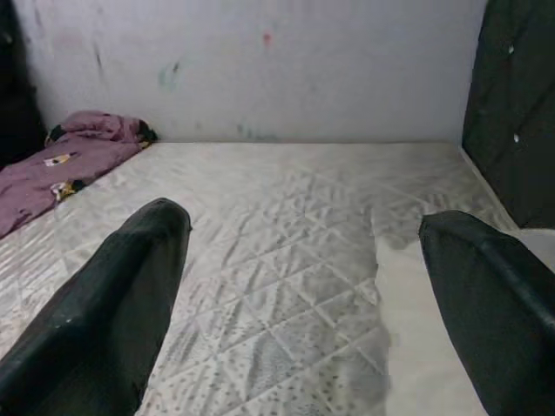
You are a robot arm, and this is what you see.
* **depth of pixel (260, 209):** 99.6 centimetres
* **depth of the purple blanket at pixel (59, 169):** 132.9 centimetres
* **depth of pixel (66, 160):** 139.6 centimetres
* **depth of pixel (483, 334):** 7.5 centimetres
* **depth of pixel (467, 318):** 8.1 centimetres
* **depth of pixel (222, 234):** 90.0 centimetres
